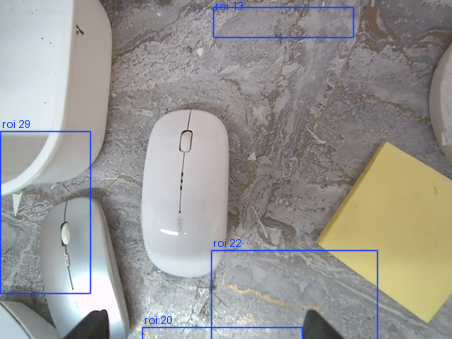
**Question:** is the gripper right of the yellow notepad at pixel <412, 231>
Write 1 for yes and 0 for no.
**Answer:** 0

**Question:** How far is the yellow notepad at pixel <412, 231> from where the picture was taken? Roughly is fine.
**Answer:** Approximately 6 inches.

